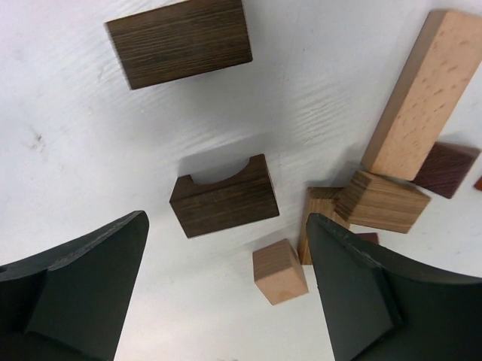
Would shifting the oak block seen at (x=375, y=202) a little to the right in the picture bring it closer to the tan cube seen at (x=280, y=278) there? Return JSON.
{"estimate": "no"}

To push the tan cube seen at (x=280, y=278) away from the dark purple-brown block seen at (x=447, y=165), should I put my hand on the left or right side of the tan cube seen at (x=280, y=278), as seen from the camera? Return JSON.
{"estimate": "right"}

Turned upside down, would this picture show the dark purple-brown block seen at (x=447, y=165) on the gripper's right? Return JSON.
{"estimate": "no"}

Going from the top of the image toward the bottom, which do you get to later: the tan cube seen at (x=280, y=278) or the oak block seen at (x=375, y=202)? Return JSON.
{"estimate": "the tan cube"}

